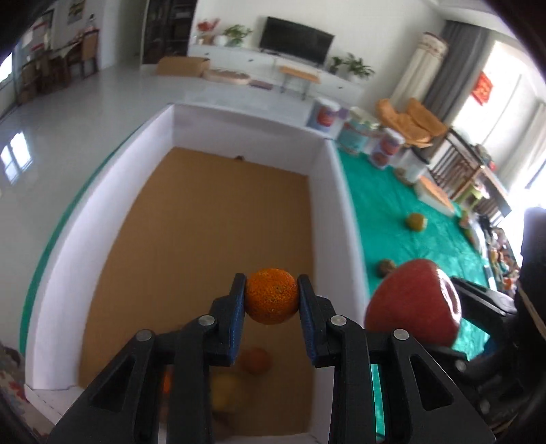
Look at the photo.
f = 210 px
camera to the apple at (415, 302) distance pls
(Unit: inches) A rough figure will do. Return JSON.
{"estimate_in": 4}

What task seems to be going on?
Putting fruit into a box

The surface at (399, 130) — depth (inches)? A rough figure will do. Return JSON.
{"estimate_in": 62}

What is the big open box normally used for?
It is used for holding or storing things.

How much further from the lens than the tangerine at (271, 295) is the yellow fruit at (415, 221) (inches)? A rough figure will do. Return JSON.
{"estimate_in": 12}

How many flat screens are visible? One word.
One

